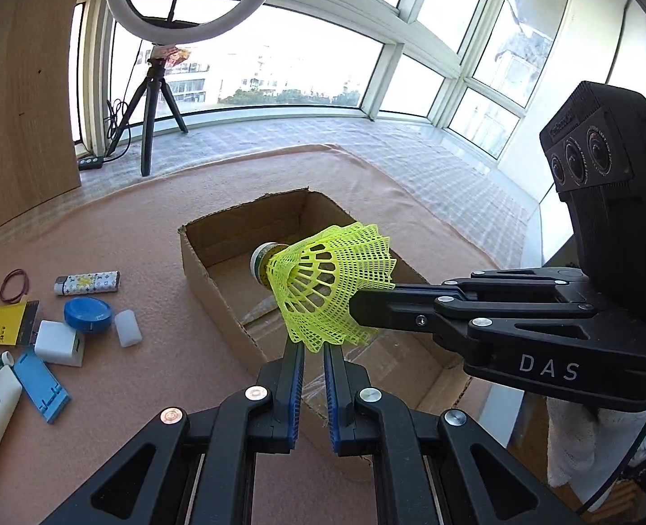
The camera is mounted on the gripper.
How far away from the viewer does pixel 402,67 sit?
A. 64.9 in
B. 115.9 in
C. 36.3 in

C.

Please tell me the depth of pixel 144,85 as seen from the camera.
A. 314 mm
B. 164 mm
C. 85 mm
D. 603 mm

A.

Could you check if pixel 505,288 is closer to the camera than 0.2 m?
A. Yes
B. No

A.

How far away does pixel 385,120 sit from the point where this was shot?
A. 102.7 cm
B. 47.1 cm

A.

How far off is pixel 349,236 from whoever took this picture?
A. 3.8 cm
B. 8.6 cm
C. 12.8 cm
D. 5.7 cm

C.

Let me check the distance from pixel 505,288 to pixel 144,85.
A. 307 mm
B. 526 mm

B.

